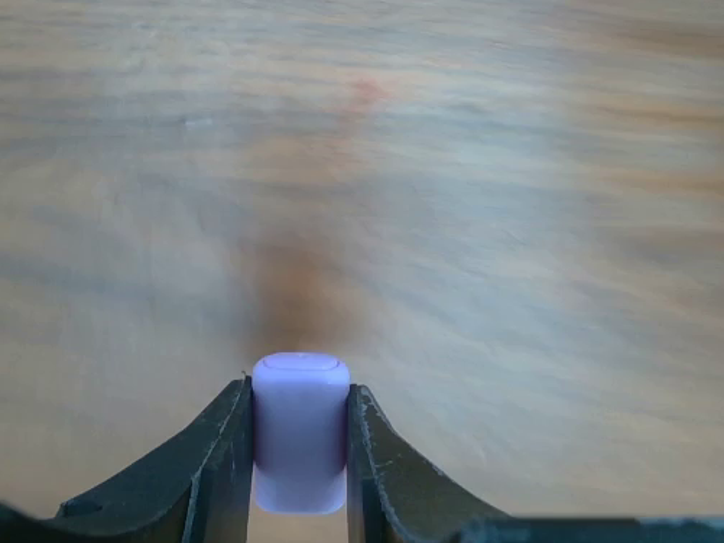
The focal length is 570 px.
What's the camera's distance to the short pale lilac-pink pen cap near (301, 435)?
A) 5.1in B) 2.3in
A)
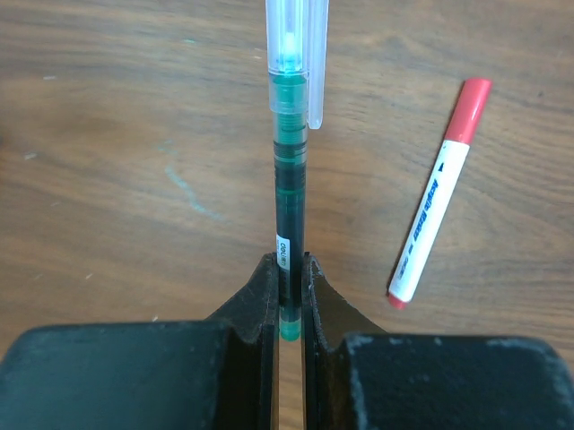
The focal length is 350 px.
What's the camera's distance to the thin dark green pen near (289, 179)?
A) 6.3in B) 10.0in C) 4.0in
C)
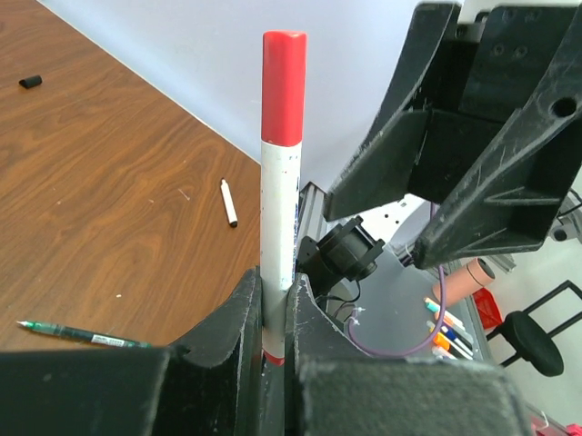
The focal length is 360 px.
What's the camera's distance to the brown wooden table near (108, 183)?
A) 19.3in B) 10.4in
A)
